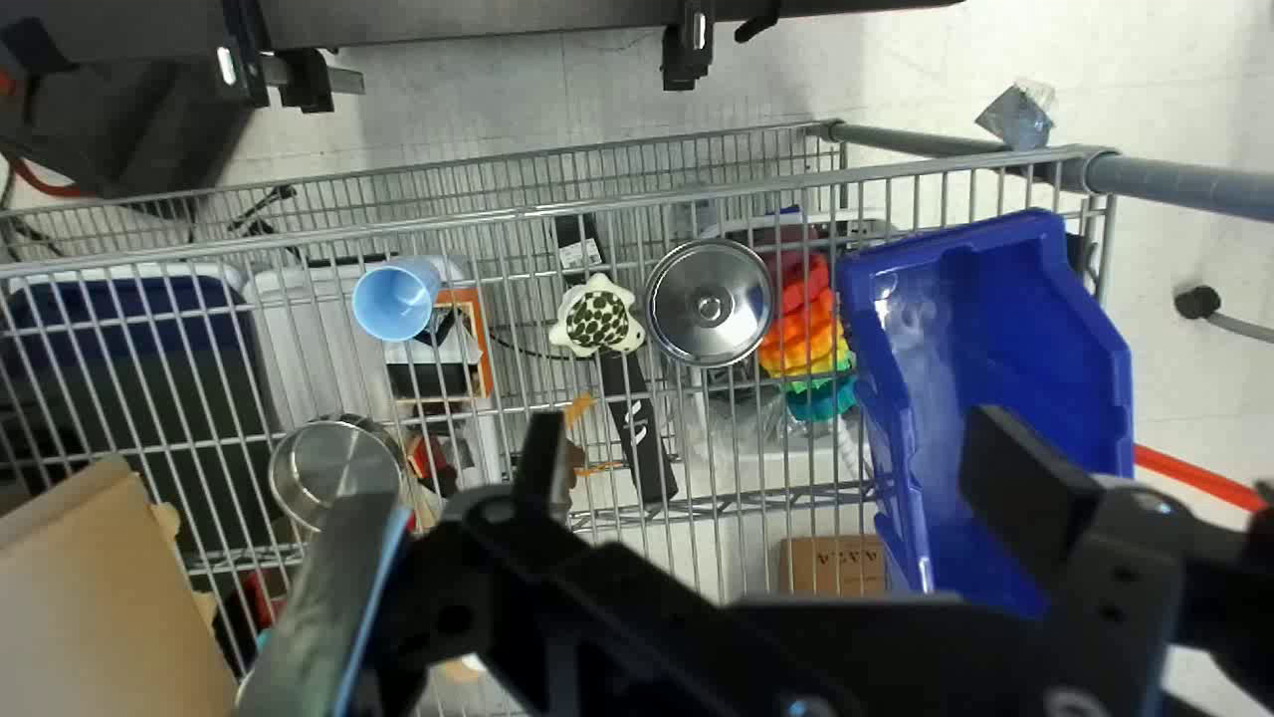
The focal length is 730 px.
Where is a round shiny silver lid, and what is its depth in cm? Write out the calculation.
Position in the image: (710, 295)
Endpoints: (645, 303), (773, 303)
Size in the image = 773 − 645 = 128 px
Physical size ≈ 9.3 cm
Depth = focal length × physical size ÷ size in the image = 730 × 9.3 ÷ 128 = 53.0 cm
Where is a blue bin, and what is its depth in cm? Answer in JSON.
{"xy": [975, 320], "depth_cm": 53.9}
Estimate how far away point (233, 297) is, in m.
0.930
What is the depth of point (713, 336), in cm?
53.6
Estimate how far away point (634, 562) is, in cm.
9.4
